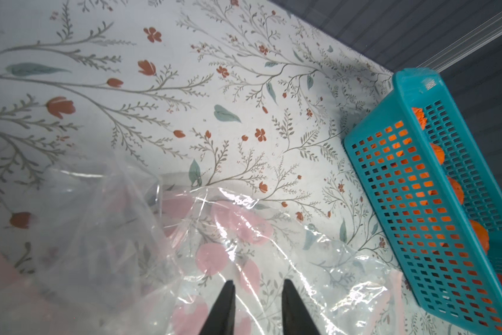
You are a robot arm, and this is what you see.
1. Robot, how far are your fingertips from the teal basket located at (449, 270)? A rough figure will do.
about 285 mm
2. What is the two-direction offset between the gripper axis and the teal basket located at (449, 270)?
right by 236 mm, down by 118 mm
